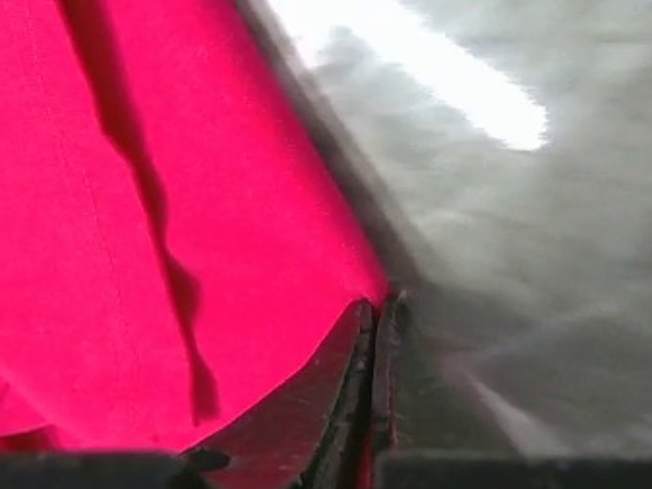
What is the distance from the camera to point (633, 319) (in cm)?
12.6

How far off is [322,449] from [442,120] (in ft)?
0.227

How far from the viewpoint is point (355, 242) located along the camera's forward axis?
0.149m

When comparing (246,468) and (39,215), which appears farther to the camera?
(39,215)

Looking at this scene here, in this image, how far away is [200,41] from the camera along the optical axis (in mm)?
148

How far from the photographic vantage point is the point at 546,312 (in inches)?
5.31

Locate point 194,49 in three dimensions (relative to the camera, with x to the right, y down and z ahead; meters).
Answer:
(-0.025, -0.038, 0.149)

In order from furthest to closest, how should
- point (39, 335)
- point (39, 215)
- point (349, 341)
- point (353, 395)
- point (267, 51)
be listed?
point (39, 335)
point (39, 215)
point (267, 51)
point (349, 341)
point (353, 395)

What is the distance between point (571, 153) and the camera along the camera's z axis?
12.1 centimetres

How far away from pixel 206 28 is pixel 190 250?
0.166ft

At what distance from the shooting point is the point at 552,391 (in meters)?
0.141

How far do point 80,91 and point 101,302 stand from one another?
0.186 ft

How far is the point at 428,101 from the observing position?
13.1cm

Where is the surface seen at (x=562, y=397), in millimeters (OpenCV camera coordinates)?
(44, 29, 140)

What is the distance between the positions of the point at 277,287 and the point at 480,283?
4.5 centimetres

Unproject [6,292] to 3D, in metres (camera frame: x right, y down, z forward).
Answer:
(-0.089, 0.013, 0.224)

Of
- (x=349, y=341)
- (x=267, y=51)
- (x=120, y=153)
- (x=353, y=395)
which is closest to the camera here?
(x=353, y=395)

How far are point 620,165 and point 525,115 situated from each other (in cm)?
1.7

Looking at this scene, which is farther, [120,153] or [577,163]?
[120,153]

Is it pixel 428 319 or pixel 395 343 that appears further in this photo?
pixel 428 319

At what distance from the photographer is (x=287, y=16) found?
14.0cm

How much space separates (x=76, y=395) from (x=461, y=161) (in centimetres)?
14.2

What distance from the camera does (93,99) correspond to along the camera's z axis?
0.169 metres
